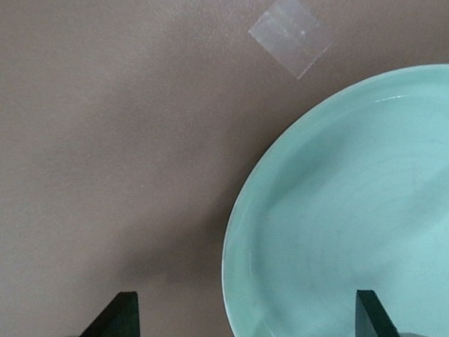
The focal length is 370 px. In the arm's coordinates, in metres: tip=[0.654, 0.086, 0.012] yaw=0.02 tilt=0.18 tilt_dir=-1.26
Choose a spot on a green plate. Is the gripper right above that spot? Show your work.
Green plate: pixel (418, 188)
Going straight down, the gripper lands at: (247, 289)
Error right in the image: about 0.081 m
Error up in the image: about 0.044 m
Image right, in the arm's axes = (cos(yaw), sin(yaw)) = (cos(0.02), sin(0.02)) = (1.000, 0.020)
Image up, in the arm's axes = (-sin(yaw), cos(yaw)) = (-0.020, 1.000)
Move = error right * image right + error up * image up = 0.081 * (1.000, 0.020) + 0.044 * (-0.020, 1.000) = (0.080, 0.046) m
Target = tip + move = (0.654, 0.086) + (0.080, 0.046) = (0.734, 0.132) m
Distance to move = sqrt(0.080^2 + 0.046^2) = 0.092 m
Lined up (within 0.02 m)? 0.092 >= 0.02, so no
